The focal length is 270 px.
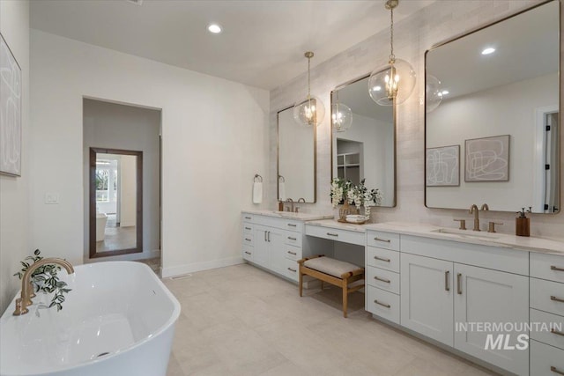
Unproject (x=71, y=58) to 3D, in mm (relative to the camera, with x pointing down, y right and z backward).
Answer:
(-1565, -2539, -3271)

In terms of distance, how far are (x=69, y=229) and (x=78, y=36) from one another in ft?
7.52

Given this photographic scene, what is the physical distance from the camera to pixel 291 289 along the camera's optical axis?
3445 millimetres

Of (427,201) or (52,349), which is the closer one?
(52,349)

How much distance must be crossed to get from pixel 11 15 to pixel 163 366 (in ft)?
8.41

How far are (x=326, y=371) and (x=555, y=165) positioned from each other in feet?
7.11

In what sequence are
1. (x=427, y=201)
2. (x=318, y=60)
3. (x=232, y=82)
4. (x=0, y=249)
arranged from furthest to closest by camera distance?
(x=232, y=82)
(x=318, y=60)
(x=427, y=201)
(x=0, y=249)

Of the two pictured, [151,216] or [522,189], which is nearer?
[522,189]

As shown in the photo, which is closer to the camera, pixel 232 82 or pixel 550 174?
pixel 550 174

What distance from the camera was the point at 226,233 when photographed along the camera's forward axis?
4.50m

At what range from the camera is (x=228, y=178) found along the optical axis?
4.55 m

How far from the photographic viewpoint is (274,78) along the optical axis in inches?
175

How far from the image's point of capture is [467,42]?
2.36m

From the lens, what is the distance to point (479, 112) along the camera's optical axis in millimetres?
2295

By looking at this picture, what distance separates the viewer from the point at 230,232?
4551mm

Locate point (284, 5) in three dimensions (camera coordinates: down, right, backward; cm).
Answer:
(-181, 2, -269)

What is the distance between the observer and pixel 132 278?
2.69 m

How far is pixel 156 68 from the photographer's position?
153 inches

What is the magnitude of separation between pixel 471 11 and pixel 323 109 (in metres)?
1.82

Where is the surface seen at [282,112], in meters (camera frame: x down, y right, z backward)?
(-1.31, 0.01, -4.68)

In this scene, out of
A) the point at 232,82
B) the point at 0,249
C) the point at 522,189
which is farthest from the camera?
the point at 232,82

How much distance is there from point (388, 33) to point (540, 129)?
1.80 metres

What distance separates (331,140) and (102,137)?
13.2 feet
